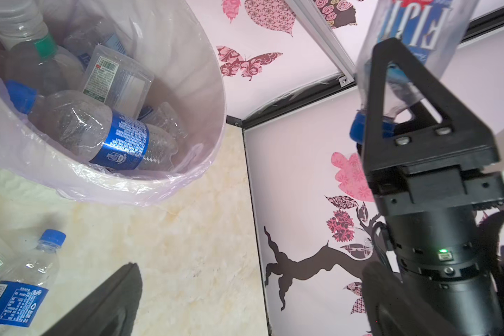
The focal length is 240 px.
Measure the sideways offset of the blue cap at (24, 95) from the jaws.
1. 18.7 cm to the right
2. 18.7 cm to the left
2. 18.7 cm to the left

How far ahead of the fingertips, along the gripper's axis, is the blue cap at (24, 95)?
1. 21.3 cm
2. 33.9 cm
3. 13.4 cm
3. 13.4 cm

